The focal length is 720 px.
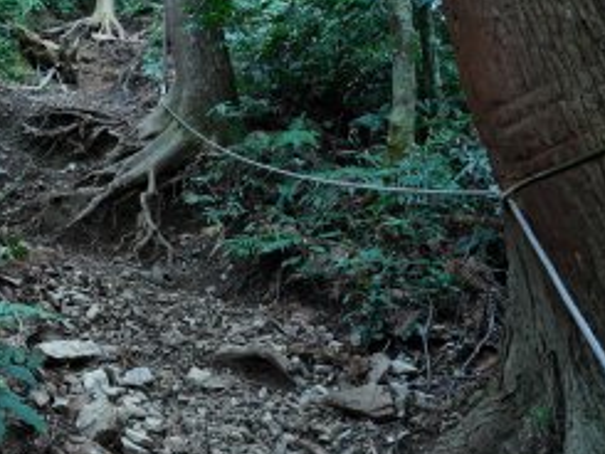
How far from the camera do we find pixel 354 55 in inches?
283

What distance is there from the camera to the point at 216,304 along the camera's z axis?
5428 millimetres

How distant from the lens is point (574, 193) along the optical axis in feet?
9.88

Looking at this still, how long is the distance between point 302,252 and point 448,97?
2296 millimetres

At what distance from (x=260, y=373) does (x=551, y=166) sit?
7.23 ft

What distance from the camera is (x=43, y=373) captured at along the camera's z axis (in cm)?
361

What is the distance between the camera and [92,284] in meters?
5.24

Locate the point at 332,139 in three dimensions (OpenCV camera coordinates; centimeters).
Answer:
(23, -82, 716)

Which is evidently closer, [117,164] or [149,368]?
[149,368]

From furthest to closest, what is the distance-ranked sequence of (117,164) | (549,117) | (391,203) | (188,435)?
(117,164), (391,203), (188,435), (549,117)

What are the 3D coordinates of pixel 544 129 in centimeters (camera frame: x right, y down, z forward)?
(87, -36, 304)

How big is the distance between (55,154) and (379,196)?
13.1 ft

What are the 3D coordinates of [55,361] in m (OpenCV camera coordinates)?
(-1.38, 0.76, 3.85)

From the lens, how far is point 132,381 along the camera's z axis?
3.99 meters

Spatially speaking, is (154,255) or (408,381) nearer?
(408,381)

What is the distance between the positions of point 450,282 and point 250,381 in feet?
4.70

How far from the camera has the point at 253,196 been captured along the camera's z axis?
21.4ft

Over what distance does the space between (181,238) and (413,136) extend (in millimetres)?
2118

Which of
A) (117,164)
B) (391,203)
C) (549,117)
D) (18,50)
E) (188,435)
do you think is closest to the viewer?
(549,117)

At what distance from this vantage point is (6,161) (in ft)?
23.8

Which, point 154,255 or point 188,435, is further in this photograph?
point 154,255

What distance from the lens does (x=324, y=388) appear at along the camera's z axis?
14.7 ft

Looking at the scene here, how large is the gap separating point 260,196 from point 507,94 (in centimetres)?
359
